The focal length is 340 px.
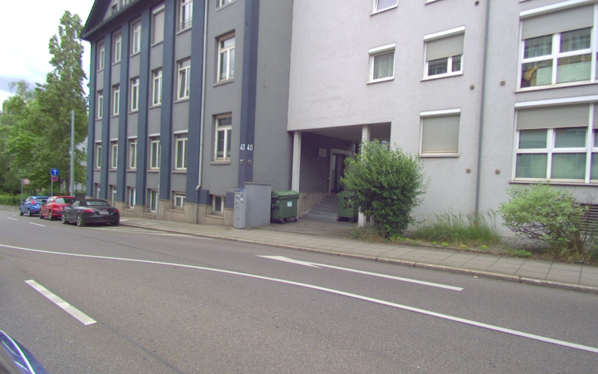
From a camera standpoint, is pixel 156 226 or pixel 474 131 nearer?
pixel 474 131

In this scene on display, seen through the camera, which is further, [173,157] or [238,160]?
[173,157]

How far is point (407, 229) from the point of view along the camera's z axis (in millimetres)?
10838

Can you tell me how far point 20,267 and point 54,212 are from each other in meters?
16.3

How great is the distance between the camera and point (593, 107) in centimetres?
960

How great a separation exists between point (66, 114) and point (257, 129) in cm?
3060

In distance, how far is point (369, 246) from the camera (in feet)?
33.1

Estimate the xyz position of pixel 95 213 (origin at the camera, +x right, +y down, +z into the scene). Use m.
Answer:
(-10.01, 1.29, 16.90)

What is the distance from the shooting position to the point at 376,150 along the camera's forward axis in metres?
11.3

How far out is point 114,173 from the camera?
80.5 feet

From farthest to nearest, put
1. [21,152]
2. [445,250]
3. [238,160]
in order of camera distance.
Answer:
[21,152] → [238,160] → [445,250]

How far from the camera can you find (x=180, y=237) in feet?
42.9

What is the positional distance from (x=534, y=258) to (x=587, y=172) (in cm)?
371

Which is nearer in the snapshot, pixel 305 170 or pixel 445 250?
pixel 445 250

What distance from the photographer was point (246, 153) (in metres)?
14.9

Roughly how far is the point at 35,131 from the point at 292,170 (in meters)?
42.2

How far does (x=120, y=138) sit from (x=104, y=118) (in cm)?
346

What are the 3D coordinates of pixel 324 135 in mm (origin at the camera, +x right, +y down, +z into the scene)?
(1420, -2785, 19131)

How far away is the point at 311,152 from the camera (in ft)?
61.0

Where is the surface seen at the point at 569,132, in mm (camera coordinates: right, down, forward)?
(7857, -1534, 10069)

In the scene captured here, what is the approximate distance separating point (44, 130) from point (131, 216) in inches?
851

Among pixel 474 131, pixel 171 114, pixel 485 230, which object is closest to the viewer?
pixel 485 230

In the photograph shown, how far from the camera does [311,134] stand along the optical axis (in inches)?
728
